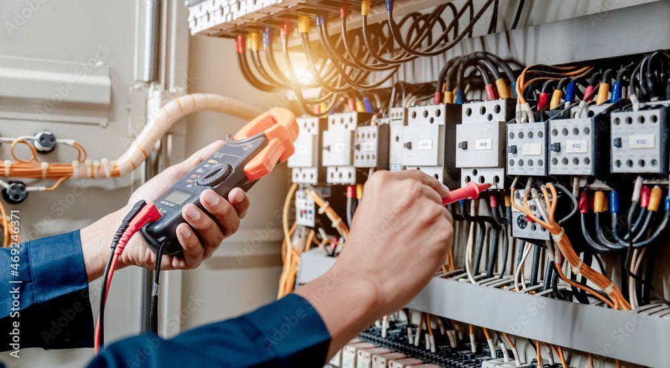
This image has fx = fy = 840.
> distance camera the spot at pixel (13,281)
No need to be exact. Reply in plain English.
In this image, the depth of the spot at pixel (13,281) is roughly 87cm.
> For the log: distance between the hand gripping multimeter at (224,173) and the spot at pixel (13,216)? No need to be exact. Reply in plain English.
The real-world distance between the hand gripping multimeter at (224,173) and the spot at pixel (13,216) is approximately 41cm.
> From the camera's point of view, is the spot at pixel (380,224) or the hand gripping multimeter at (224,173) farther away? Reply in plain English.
Of the two, the hand gripping multimeter at (224,173) and the spot at pixel (380,224), the farther is the hand gripping multimeter at (224,173).
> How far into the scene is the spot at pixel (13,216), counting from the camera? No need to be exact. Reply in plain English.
The z-distance from the camera to the spot at pixel (13,216) is 115cm.
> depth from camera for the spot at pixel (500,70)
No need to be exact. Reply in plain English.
In this image, the depth of the spot at pixel (500,70) is roughly 100cm.
